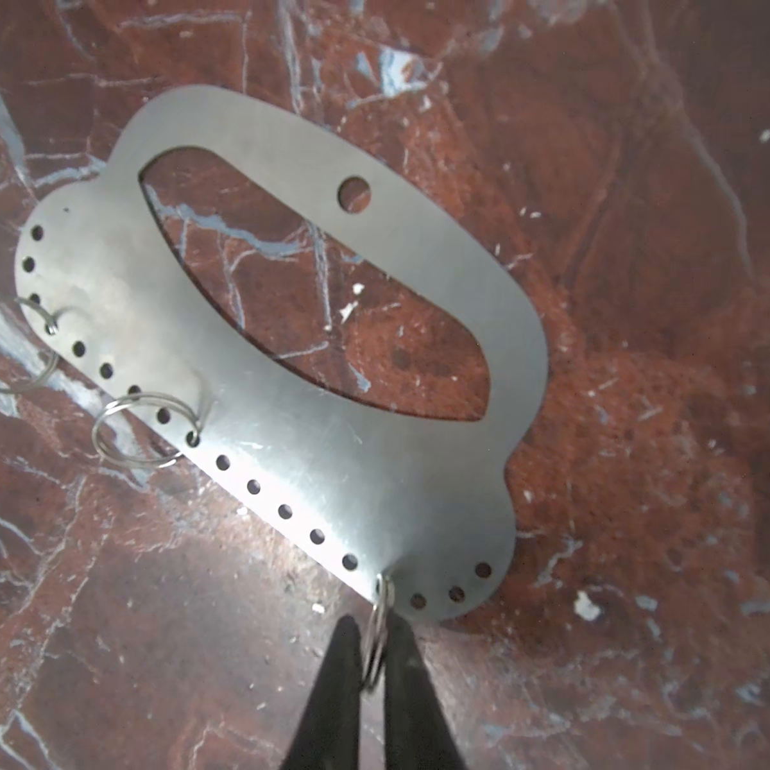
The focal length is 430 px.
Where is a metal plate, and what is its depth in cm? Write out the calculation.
Position in the image: (384, 479)
Opposite edges: (106, 166), (506, 488)
Size in pixels = √((506 - 106)² + (488 - 166)²) = 514 px
Physical size ≈ 12.9 cm
Depth = focal length × physical size / size in pixels = 430 × 12.9 / 514 = 10.8 cm
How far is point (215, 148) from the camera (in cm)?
11.0
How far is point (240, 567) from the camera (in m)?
0.116
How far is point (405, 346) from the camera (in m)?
0.105
